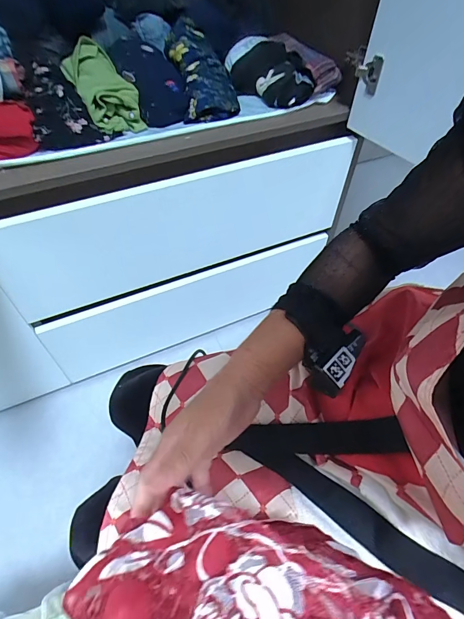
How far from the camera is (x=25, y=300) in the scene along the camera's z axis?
0.71 metres

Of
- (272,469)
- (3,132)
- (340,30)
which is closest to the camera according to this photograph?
(272,469)

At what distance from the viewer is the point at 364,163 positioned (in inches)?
32.80

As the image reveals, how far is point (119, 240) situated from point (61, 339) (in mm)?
291

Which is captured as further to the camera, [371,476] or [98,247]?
[98,247]

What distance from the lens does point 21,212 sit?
0.60 m

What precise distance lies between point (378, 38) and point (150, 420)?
0.70 m

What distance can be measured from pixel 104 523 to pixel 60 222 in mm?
467

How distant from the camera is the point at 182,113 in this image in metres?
0.68

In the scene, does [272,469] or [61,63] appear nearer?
[272,469]

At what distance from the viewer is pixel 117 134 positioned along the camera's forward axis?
662 mm

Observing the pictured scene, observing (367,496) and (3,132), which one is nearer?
(367,496)

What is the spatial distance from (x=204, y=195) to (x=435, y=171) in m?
0.50

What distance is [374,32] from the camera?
1.977ft

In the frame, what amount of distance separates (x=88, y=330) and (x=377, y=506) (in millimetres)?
700

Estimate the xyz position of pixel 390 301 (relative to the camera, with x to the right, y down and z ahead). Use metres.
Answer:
(0.181, -0.009, 0.418)

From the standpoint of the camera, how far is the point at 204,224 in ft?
2.50

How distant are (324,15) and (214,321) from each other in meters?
0.75

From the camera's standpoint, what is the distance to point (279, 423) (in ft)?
1.43

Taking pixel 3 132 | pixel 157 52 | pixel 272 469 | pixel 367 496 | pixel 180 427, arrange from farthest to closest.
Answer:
pixel 157 52 → pixel 3 132 → pixel 272 469 → pixel 367 496 → pixel 180 427

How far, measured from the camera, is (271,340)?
1.057ft

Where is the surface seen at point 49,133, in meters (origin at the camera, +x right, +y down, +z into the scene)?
(-0.296, -0.286, 0.595)

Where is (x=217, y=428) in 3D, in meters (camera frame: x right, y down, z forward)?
(-0.010, 0.088, 0.271)
